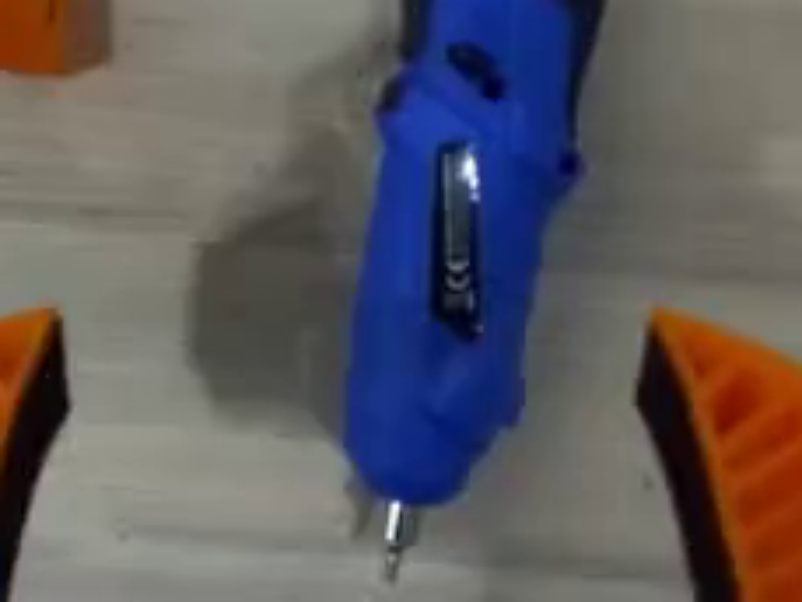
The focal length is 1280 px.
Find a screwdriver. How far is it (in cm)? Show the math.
Position in the image: (485, 141)
Endpoints: (379, 129), (580, 162)
Apparent span = √((580 - 379)² + (162 - 129)²) = 204 px
True span ≈ 5.3 cm
Distance = focal length × true span / apparent span = 1280 × 5.3 / 204 = 33.3 cm
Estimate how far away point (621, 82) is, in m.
0.36
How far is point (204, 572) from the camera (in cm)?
38.3
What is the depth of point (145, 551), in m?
0.38
